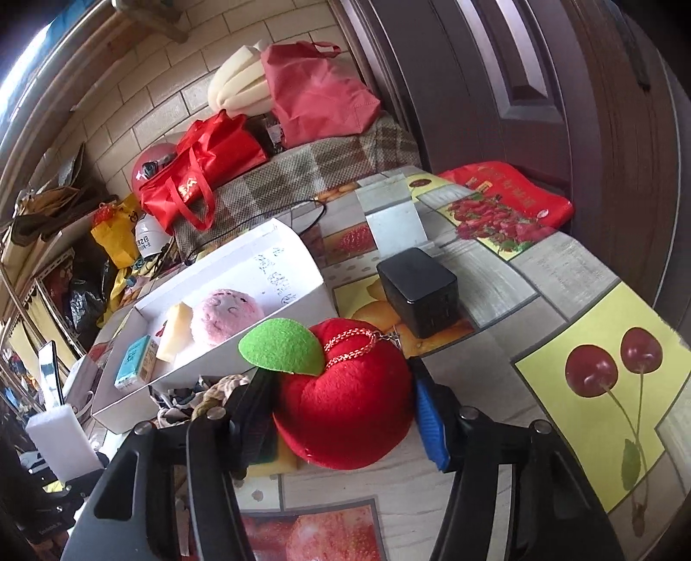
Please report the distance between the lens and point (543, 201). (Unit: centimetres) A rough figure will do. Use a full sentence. The estimated depth of point (543, 201) from the camera is 41 cm.
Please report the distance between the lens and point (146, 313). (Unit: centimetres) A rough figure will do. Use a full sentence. The estimated depth of point (146, 313) from the camera is 37 cm.
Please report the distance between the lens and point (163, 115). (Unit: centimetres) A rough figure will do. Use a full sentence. The estimated depth of point (163, 115) from the camera is 71 cm.
